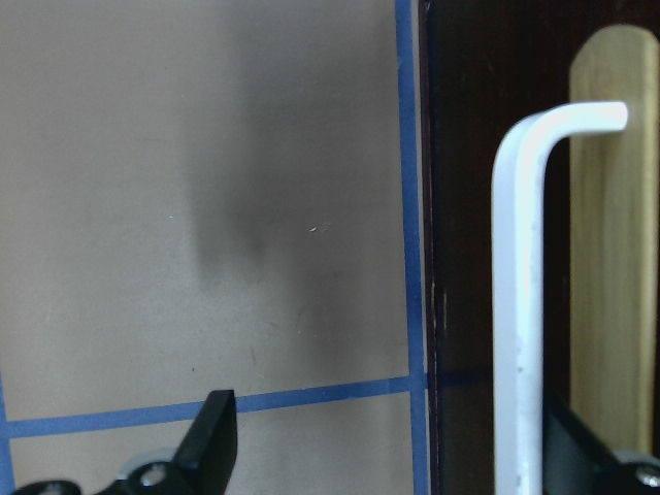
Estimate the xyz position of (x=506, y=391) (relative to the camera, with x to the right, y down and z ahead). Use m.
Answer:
(0.048, 0.039, 0.131)

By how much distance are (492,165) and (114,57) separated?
202mm

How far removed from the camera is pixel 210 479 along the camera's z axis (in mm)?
121

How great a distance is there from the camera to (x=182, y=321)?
0.273m

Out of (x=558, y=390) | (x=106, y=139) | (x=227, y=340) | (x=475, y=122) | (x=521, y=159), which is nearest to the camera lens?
(x=521, y=159)

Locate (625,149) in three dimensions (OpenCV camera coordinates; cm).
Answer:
(7.5, -2.6, 12.2)

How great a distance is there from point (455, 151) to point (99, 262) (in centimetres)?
20.1

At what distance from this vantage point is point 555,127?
12.1 cm

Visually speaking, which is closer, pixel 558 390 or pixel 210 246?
pixel 558 390

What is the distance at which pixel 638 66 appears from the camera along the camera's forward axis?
117mm

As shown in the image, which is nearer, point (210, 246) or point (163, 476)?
point (163, 476)

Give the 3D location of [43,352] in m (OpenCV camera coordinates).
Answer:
(-0.159, 0.057, 0.262)

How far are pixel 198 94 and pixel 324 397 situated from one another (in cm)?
19.1

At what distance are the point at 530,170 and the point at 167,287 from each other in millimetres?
210

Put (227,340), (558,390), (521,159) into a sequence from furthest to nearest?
(227,340) > (558,390) > (521,159)

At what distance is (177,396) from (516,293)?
21.7 centimetres

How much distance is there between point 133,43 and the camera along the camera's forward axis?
25.4 centimetres

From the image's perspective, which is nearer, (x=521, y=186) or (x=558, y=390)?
(x=521, y=186)

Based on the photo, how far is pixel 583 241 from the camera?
13.8cm

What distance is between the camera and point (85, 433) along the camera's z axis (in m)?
0.270

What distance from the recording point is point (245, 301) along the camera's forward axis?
27.8cm

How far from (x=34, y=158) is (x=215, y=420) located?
20.0 centimetres

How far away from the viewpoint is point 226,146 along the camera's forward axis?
0.268m
